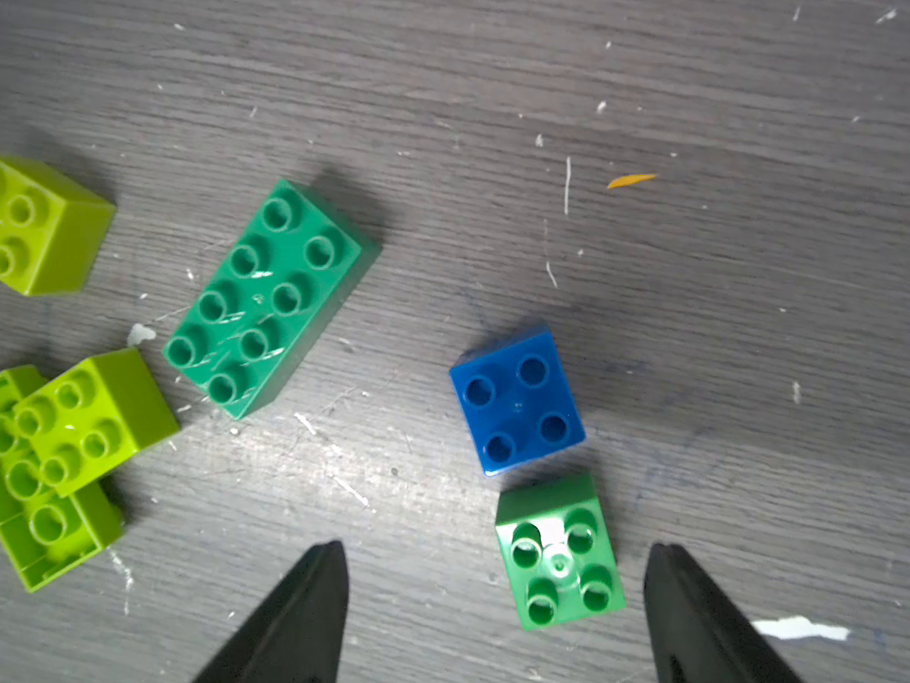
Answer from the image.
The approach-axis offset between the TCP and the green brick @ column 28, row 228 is 80 millimetres.
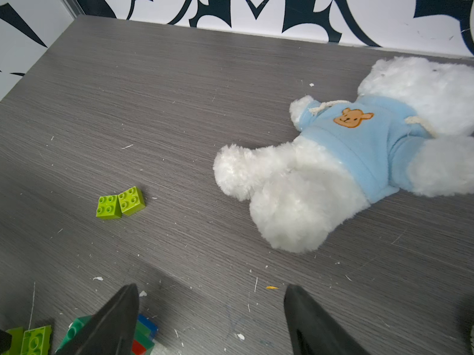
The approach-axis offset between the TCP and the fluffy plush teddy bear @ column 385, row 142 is 133 millimetres.
